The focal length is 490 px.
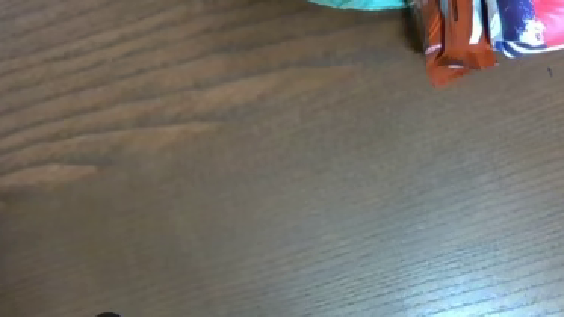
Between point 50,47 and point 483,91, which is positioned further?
point 50,47

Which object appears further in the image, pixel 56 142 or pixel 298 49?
pixel 56 142

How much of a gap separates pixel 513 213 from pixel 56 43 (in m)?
0.272

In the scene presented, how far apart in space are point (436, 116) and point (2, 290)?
0.270 metres

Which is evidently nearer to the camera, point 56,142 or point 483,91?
point 483,91

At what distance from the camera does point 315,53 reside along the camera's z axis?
0.883 ft

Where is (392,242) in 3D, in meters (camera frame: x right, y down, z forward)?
(0.061, 0.046, 0.265)

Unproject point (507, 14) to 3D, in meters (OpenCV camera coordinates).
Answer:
(0.100, -0.064, 0.207)

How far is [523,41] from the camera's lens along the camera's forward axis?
0.686 ft

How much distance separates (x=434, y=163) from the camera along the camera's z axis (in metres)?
0.258

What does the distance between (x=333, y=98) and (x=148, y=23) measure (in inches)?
4.37

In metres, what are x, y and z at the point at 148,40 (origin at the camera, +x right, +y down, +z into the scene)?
(-0.072, -0.066, 0.288)

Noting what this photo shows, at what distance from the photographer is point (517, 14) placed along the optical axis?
0.669ft

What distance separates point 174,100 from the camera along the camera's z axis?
286mm

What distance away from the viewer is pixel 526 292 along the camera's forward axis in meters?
0.251

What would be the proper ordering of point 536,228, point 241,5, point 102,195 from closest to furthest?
point 536,228 < point 241,5 < point 102,195

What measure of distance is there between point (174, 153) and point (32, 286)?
11.7cm

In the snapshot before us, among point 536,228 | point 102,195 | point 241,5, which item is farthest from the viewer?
point 102,195

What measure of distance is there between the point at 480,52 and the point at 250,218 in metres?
0.151

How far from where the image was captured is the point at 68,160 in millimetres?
300

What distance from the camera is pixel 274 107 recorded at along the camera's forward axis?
0.275 meters

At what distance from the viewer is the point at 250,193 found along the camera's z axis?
28.0cm

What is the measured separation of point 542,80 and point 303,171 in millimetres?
138
